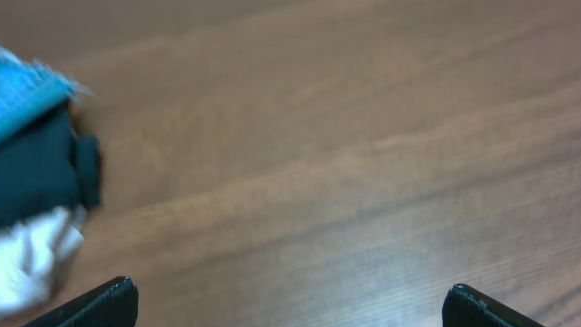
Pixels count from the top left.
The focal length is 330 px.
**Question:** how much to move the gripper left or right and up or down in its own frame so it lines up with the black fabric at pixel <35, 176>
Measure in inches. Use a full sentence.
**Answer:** To line the gripper up with the black fabric at pixel <35, 176> in its own frame, it should move 8.4 in to the left and 1.7 in down.

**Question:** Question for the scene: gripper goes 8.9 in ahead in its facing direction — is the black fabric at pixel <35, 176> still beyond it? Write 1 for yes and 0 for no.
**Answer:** 0

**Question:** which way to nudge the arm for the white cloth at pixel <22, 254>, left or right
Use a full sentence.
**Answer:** With respect to the fingers, the white cloth at pixel <22, 254> is located on the left.

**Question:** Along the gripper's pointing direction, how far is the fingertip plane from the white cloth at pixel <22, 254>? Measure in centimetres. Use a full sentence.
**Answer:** To be level with the white cloth at pixel <22, 254>, the gripper must still advance 12.7 cm.

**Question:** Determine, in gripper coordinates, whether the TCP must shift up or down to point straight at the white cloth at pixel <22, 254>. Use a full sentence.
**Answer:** To aim directly at the white cloth at pixel <22, 254>, the end effector must shift, in its own frame, down.

